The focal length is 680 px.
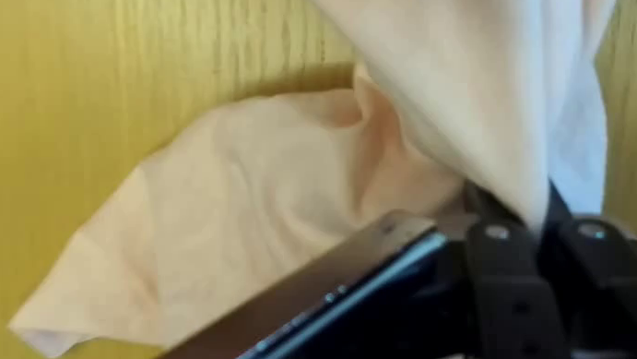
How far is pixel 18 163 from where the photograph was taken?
0.861ft

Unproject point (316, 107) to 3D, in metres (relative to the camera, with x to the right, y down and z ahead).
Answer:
(0.000, -0.024, 0.228)

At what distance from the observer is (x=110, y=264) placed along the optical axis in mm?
251

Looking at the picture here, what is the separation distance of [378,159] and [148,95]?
9.0 centimetres

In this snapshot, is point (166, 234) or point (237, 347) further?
point (166, 234)

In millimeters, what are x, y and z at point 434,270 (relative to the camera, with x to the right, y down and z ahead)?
(21, 16, 121)

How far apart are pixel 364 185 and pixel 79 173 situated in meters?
0.111

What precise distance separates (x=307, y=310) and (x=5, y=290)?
209 mm

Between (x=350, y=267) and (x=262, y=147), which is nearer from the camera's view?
(x=350, y=267)

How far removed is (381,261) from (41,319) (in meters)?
0.183

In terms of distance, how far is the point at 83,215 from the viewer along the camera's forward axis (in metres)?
0.264

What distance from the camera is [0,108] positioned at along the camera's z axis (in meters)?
0.258

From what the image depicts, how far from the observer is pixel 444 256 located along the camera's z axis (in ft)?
0.407

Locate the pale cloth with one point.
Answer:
(440, 24)

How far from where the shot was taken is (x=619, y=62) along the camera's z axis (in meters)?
0.222

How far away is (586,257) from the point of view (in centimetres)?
11.4

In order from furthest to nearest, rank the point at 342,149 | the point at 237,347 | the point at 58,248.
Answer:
the point at 58,248
the point at 342,149
the point at 237,347

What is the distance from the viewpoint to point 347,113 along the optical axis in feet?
0.742
